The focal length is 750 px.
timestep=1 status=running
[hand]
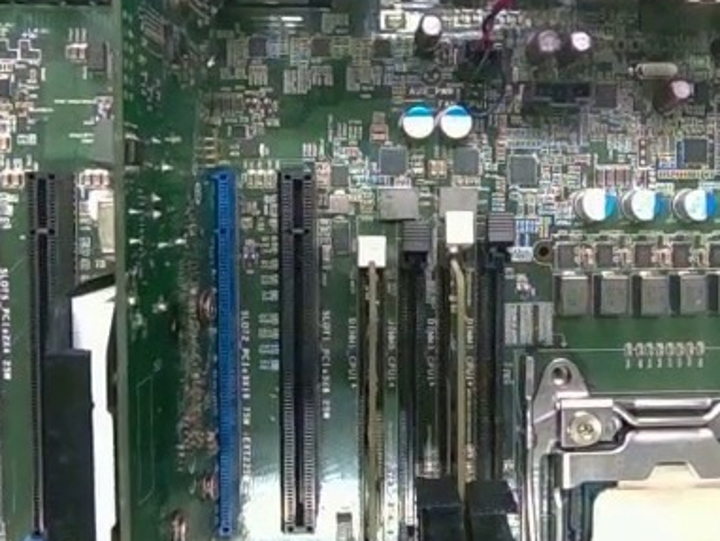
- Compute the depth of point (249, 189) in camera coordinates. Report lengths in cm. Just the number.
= 19
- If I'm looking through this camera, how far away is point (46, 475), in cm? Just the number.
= 13
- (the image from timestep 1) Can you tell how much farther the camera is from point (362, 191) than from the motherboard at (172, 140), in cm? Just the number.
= 5
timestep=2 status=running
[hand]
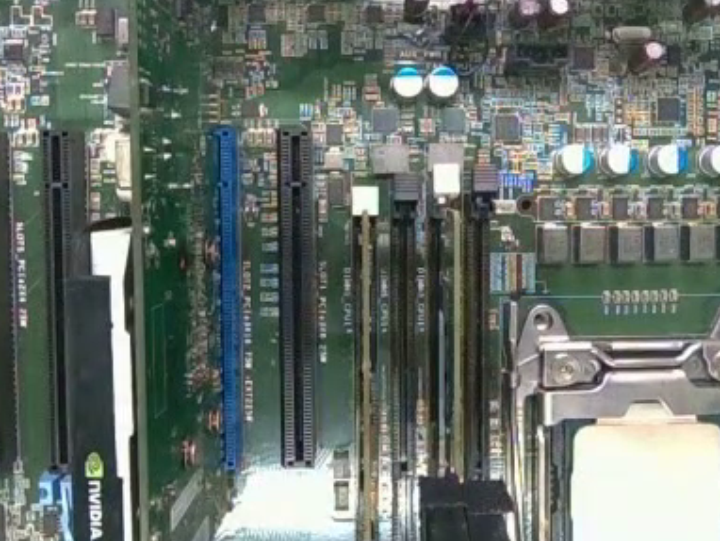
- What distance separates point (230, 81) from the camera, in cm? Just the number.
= 20
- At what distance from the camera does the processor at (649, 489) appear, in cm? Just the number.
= 20
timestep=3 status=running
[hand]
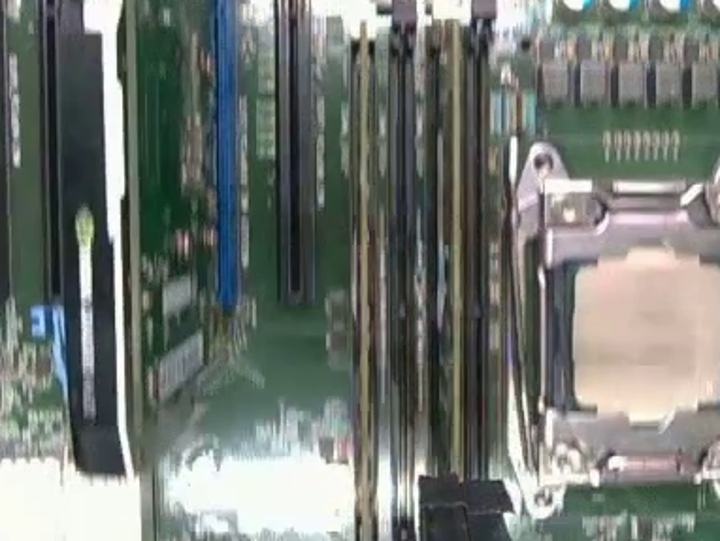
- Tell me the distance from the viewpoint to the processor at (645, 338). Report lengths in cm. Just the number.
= 20
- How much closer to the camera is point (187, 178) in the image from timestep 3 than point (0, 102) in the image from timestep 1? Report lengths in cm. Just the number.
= 3
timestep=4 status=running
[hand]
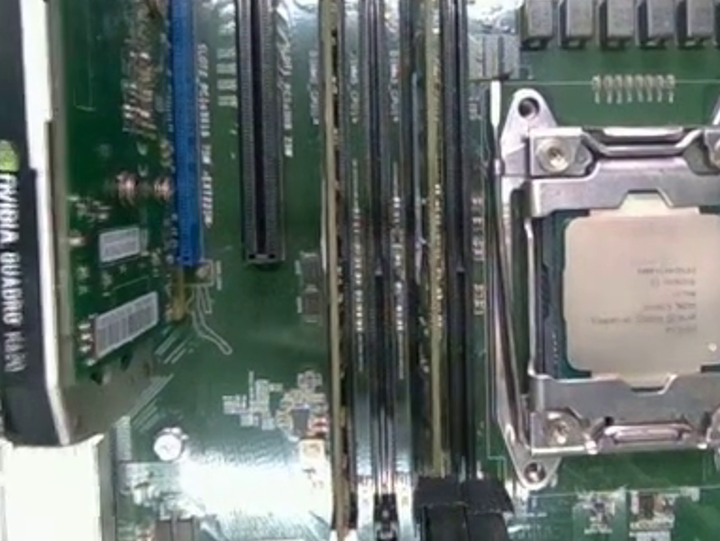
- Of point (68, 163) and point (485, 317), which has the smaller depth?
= point (68, 163)
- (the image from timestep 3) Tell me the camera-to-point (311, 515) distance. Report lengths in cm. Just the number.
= 21
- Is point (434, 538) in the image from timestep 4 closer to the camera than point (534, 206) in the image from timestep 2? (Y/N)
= Y
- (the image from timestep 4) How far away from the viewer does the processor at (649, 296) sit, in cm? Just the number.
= 18
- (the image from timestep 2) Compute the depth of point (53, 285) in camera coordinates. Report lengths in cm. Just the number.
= 20
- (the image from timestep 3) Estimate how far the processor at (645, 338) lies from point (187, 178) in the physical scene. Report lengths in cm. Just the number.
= 13
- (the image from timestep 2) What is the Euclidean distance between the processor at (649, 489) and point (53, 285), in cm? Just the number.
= 17
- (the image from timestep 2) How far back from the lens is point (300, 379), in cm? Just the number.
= 21
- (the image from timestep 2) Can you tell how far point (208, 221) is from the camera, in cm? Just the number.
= 18
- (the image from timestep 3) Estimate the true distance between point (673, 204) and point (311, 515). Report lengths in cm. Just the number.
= 13
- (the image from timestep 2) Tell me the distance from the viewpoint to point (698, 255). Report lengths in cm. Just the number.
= 20
